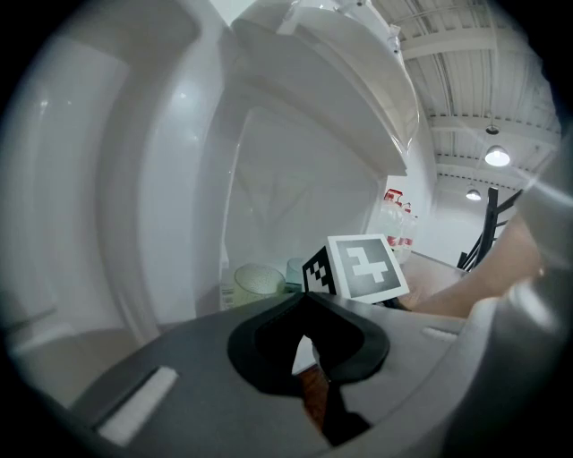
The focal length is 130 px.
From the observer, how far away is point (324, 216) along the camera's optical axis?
30.6 centimetres

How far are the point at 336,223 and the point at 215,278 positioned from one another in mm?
247

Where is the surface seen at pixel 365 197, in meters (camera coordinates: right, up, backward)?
(0.143, 0.056, -0.227)

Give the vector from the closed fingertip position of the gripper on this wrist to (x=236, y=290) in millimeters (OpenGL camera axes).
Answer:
(-78, -32, -58)

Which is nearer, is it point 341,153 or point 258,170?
point 341,153

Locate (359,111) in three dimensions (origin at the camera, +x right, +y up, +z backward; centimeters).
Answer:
(6.8, 11.1, -9.6)

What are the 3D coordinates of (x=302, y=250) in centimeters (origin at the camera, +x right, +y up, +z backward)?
(3.6, -6.0, -35.2)

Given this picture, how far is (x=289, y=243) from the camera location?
339 mm

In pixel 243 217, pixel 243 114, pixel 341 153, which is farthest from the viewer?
pixel 243 217

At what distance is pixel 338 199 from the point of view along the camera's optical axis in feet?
0.91

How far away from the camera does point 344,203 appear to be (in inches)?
10.47

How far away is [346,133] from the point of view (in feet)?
0.44

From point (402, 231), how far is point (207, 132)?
1088 millimetres

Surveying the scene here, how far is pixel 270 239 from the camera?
308 mm

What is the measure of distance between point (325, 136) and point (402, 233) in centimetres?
100.8

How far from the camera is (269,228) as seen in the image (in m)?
0.30

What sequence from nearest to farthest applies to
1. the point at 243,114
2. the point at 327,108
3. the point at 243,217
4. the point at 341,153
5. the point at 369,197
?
the point at 243,114 → the point at 327,108 → the point at 341,153 → the point at 369,197 → the point at 243,217

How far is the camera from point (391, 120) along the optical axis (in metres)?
0.11

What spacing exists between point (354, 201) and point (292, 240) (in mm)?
172

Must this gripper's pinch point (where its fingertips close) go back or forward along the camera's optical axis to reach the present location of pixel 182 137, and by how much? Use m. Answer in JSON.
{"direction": "back", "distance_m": 0.060}

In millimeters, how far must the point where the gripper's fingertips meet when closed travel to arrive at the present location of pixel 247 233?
193

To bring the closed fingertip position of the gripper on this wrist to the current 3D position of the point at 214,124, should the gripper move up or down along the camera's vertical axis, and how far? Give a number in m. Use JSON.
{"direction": "up", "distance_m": 0.118}

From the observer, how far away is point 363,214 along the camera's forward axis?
232mm

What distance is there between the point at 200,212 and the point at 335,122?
158mm

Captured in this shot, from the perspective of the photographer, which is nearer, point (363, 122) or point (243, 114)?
point (243, 114)

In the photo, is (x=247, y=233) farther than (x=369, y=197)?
Yes

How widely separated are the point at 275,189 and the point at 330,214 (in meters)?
0.13
